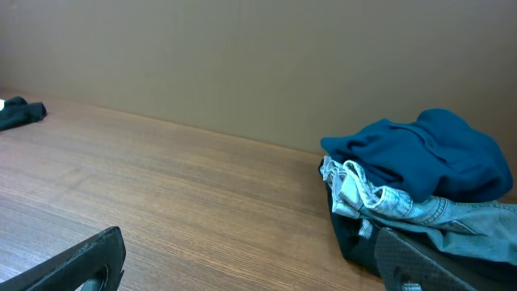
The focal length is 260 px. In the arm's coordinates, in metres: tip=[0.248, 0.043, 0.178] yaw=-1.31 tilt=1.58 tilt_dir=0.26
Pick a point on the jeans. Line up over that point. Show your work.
Jeans: at (478, 225)
Where the gripper would land: below the picture
Offset right in the picture ~ 0.297 m
Offset up in the picture ~ 0.186 m
Picture right, in the arm's axes = (cos(yaw), sin(yaw)) = (cos(-1.31), sin(-1.31)) = (0.258, -0.966)
Picture up, in the arm's axes = (-sin(yaw), cos(yaw)) = (0.966, 0.258)
Move = offset right * picture right + offset up * picture up = 0.297 * (0.258, -0.966) + 0.186 * (0.966, 0.258) = (0.256, -0.239) m
Target = tip + move = (0.248, 0.043) + (0.256, -0.239) = (0.504, -0.196) m
Distance to move = sqrt(0.256**2 + (-0.239)**2) = 0.350 m
Lined up already (within 0.02 m)? 0.350 >= 0.02, so no
